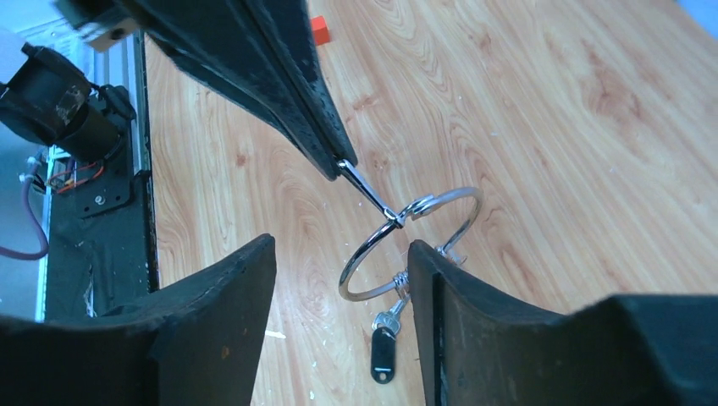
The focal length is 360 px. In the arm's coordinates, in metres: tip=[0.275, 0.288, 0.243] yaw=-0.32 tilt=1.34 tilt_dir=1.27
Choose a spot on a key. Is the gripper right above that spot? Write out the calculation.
Key: at (387, 317)
Going straight down, the gripper lands at: (370, 322)
Error right in the picture ≈ 0.016 m
Error up in the picture ≈ 0.004 m
Picture right, in the arm's axes = (cos(yaw), sin(yaw)) = (cos(-0.32), sin(-0.32)) = (0.949, -0.315)
Picture up, in the arm's axes = (-sin(yaw), cos(yaw)) = (0.315, 0.949)
Move = error right · picture right + error up · picture up = 0.016 · (0.949, -0.315) + 0.004 · (0.315, 0.949) = (0.016, -0.001) m
New position = tip + move = (0.275, 0.288) + (0.016, -0.001) = (0.291, 0.287) m
Distance to move = √(0.016² + (-0.001)²) = 0.016 m
Lined up (within 0.02 m)? 0.016 < 0.02, so yes
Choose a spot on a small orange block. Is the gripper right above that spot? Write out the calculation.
Small orange block: at (325, 40)
Going straight down, the gripper lands at: (370, 322)
Error right in the picture ≈ -0.055 m
Error up in the picture ≈ 0.381 m
Picture right, in the arm's axes = (cos(yaw), sin(yaw)) = (cos(-0.32), sin(-0.32)) = (0.949, -0.315)
Picture up, in the arm's axes = (-sin(yaw), cos(yaw)) = (0.315, 0.949)
Move = error right · picture right + error up · picture up = -0.055 · (0.949, -0.315) + 0.381 · (0.315, 0.949) = (0.068, 0.379) m
New position = tip + move = (0.275, 0.288) + (0.068, 0.379) = (0.343, 0.667) m
Distance to move = √(0.068² + 0.379²) = 0.385 m
Lined up (within 0.02 m)? 0.385 ≥ 0.02, so no
